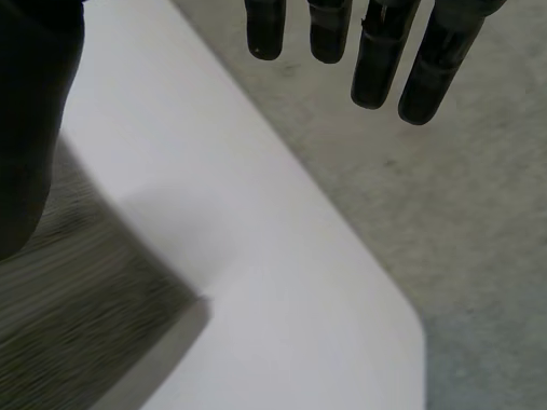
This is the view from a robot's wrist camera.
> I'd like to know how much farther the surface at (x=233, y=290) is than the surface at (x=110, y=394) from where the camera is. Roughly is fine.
~13 cm
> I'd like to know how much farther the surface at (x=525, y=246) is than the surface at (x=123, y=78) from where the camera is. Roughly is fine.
~18 cm
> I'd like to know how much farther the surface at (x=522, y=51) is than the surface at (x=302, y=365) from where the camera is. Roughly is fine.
~16 cm
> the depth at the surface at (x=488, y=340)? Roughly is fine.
~66 cm
